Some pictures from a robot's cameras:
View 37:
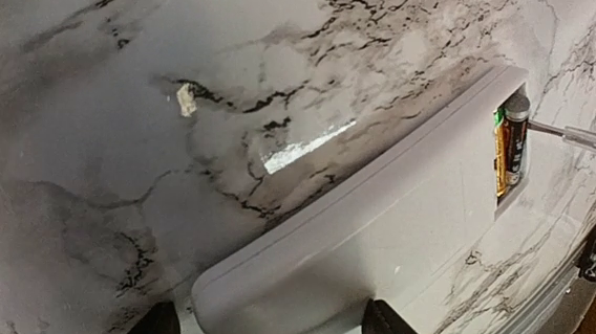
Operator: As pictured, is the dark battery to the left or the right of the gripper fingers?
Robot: right
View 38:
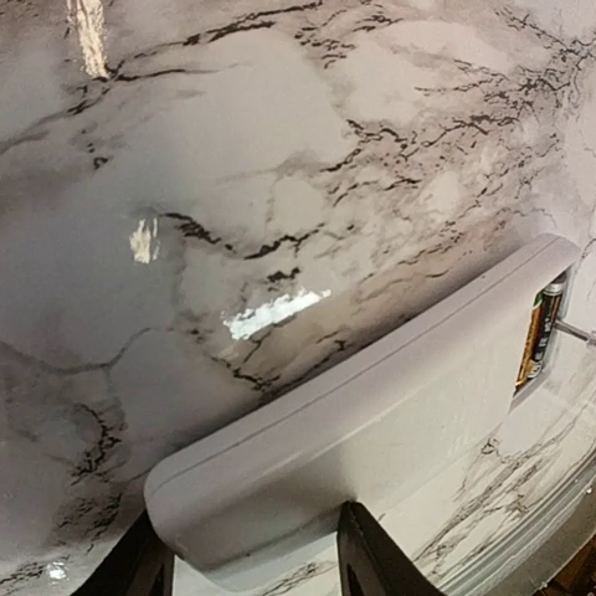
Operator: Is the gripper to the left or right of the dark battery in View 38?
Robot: left
